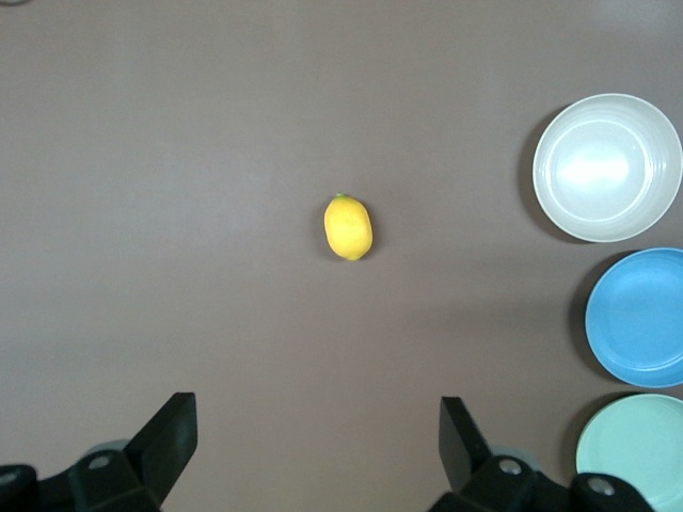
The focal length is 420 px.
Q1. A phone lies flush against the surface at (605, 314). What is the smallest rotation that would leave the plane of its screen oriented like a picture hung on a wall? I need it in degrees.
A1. 82 deg

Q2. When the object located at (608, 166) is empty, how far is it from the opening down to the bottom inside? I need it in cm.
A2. 1.3 cm

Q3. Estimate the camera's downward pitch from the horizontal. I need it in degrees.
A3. 85 deg

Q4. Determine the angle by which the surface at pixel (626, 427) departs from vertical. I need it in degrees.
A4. 89 deg

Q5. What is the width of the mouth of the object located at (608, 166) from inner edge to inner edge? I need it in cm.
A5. 18.2 cm

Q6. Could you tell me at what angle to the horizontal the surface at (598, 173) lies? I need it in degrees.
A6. 1 deg

